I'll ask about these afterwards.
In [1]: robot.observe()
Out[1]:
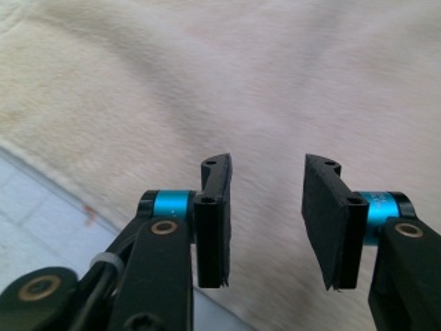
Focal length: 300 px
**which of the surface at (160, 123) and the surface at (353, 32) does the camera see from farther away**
surface at (353, 32)

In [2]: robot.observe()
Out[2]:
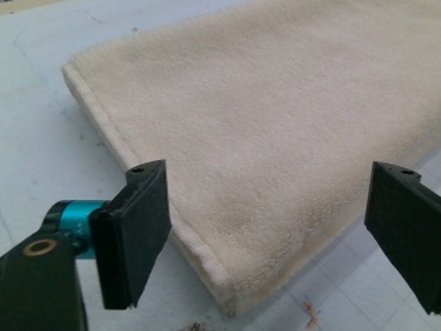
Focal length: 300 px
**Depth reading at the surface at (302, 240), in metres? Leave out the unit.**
0.13

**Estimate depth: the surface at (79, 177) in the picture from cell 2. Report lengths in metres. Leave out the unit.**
0.18

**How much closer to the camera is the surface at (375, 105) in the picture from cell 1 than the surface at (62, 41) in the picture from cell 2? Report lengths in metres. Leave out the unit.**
0.10

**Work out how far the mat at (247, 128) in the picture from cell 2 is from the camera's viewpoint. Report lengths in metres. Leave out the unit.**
0.17

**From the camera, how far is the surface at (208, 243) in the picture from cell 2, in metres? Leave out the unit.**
0.13

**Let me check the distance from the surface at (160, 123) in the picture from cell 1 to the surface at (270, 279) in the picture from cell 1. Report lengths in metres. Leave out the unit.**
0.10

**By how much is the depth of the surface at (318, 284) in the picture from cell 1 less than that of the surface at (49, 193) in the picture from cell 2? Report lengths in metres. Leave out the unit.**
0.04

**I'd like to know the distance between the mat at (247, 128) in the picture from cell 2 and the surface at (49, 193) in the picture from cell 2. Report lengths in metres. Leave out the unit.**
0.11

